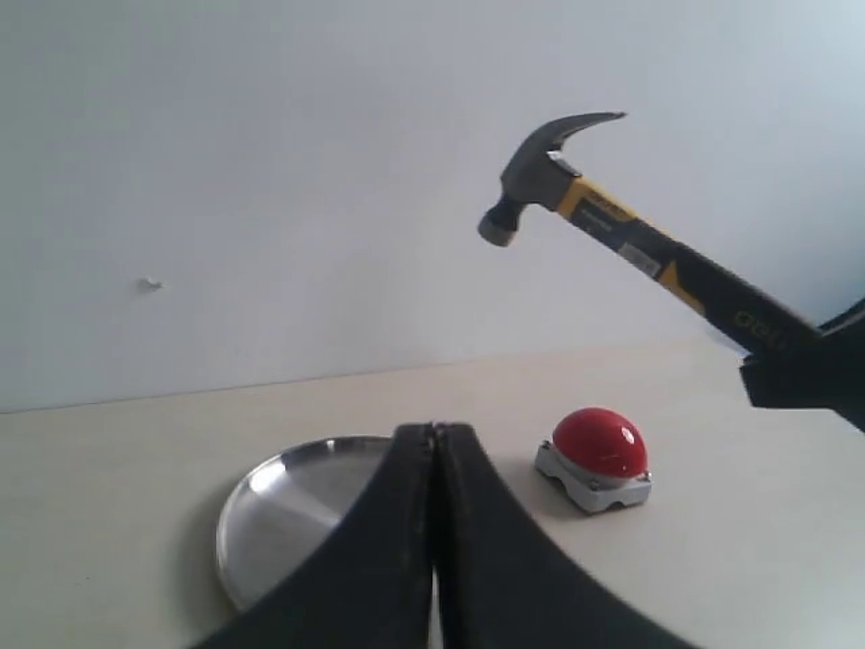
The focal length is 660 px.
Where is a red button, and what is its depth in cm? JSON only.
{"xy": [596, 438], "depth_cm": 63.9}
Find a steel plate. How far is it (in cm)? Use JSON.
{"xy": [292, 499], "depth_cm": 56.6}
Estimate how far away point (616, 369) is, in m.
0.936
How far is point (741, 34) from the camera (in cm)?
85.9
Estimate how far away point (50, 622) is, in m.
0.425
